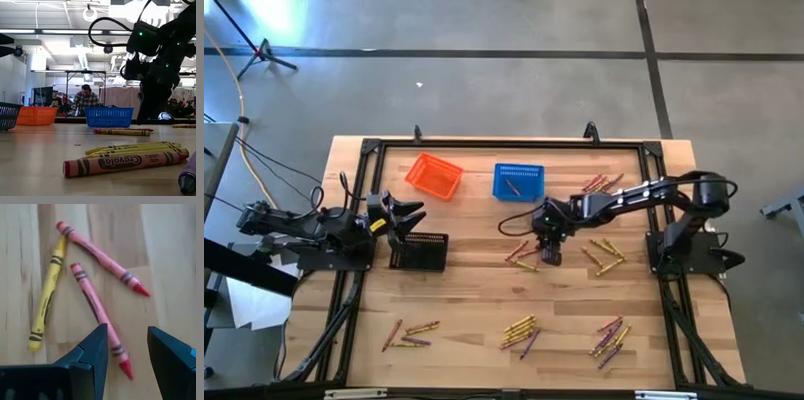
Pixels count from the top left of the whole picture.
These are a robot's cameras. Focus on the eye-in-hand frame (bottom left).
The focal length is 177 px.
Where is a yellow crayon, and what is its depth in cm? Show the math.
Position in the image: (47, 302)
Opposite edges: (32, 351), (63, 235)
Span in pixels = √((63 − 32)² + (351 − 235)²) = 120 px
True span ≈ 9.3 cm
Depth = focal length × true span ÷ span in pixels = 177 × 9.3 ÷ 120 = 13.7 cm
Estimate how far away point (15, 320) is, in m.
0.144
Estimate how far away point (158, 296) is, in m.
0.128
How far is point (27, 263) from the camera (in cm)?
14.9
